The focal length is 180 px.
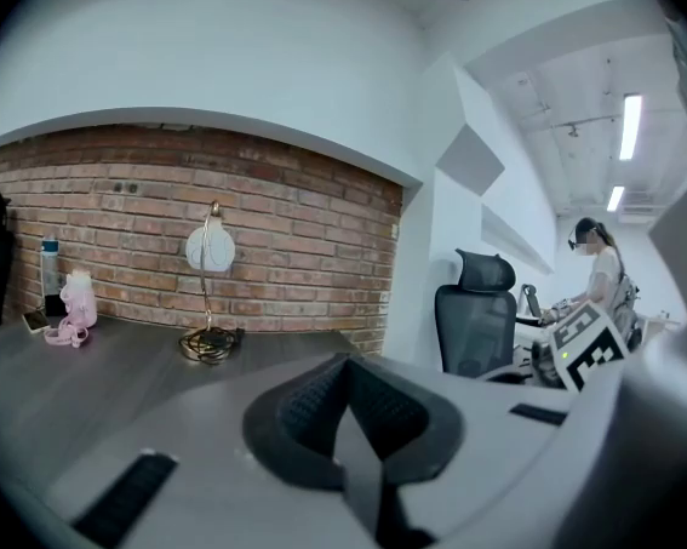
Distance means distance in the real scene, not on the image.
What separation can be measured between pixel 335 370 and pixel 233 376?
1.319 ft

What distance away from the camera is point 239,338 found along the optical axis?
1.722 ft

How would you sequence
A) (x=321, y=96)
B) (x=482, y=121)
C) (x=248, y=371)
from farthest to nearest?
(x=482, y=121)
(x=321, y=96)
(x=248, y=371)

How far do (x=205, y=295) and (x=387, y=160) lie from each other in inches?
28.17

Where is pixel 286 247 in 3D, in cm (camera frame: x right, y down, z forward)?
(-19.8, -9.2, 61.5)

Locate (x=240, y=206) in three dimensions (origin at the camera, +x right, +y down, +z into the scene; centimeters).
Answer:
(-34.0, -21.9, 53.2)

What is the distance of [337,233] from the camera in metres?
0.688

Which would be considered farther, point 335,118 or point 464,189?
point 464,189

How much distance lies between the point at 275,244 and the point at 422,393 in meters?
0.614

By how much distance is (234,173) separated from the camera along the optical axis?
0.506 metres

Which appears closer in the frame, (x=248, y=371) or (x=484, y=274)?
(x=248, y=371)

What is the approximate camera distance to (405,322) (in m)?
0.737

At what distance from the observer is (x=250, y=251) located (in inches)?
22.25

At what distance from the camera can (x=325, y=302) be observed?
0.700 meters

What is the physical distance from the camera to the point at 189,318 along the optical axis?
0.499m

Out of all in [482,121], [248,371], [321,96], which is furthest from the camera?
[482,121]

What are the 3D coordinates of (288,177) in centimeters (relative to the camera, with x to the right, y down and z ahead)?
(-19.6, -34.2, 58.3)

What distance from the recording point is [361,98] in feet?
1.672

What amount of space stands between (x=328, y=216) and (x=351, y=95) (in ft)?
1.553

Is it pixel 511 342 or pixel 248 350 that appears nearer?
pixel 248 350

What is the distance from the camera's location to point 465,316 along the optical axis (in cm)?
57.8

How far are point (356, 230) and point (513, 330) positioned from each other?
2.760 ft

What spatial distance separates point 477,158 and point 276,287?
3.236ft
